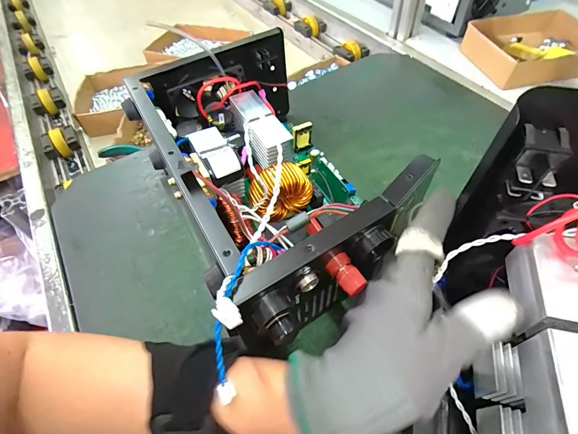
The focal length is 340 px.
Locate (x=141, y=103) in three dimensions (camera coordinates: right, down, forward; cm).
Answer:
(-14.7, -11.3, 33.7)

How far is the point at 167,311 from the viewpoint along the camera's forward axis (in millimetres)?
336

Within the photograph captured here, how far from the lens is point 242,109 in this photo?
0.42m

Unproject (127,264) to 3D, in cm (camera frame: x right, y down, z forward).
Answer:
(-17.4, 5.2, 36.4)

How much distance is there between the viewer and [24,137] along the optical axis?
523 mm

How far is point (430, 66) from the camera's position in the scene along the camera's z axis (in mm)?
567

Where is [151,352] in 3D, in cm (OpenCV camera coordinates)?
(-8.8, 8.7, 21.7)

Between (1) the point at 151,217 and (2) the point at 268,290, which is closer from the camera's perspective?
(2) the point at 268,290

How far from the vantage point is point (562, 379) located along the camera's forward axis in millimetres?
153

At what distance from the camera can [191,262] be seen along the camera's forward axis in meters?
0.37

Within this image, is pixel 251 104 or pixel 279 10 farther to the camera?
pixel 279 10

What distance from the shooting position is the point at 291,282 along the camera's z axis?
0.22 metres

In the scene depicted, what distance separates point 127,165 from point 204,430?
0.38 metres

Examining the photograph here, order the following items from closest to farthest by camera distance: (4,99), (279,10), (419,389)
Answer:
(419,389)
(4,99)
(279,10)

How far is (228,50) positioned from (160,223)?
21.4 cm

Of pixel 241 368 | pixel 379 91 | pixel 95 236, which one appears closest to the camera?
pixel 241 368

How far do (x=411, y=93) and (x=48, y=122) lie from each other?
66.3 centimetres

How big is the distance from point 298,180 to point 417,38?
46.3 cm

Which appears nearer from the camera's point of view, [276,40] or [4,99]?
[276,40]

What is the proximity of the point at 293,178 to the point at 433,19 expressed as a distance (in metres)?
0.50

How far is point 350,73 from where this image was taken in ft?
1.84

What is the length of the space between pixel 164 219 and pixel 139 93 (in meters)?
0.14

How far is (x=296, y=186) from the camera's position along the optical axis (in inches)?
13.01
